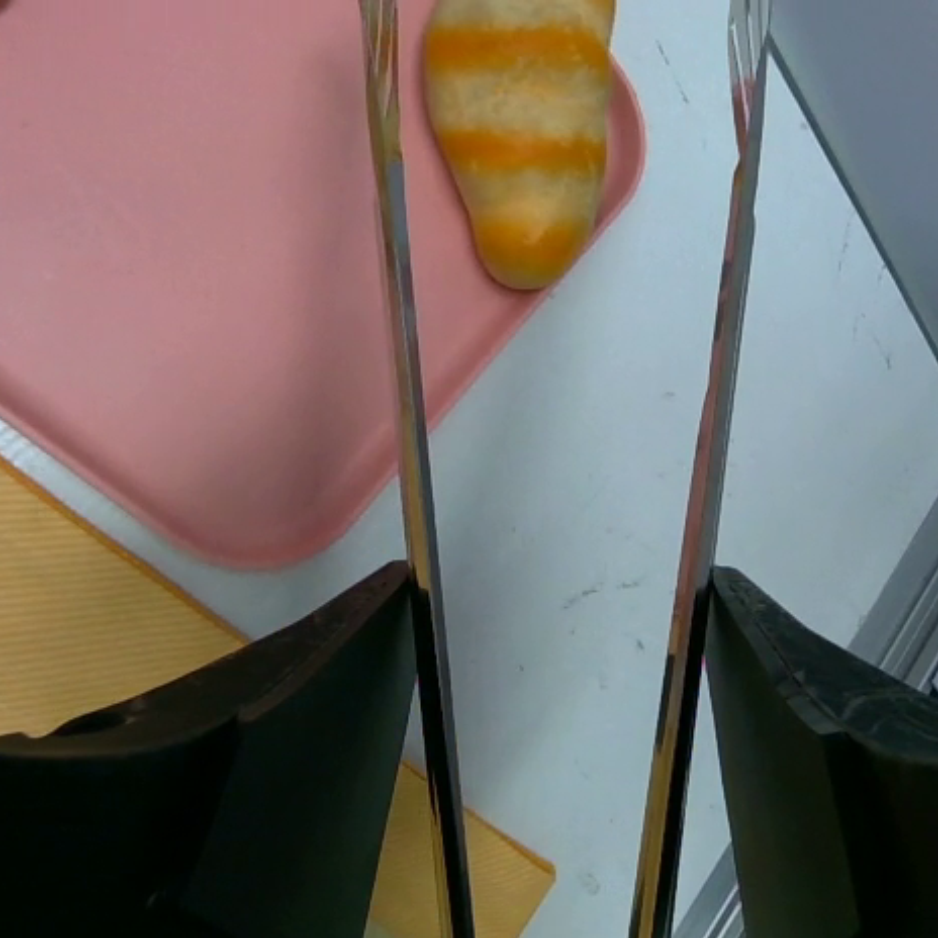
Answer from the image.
The distance from the fingertips to the pink tray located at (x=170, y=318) is 147 mm.
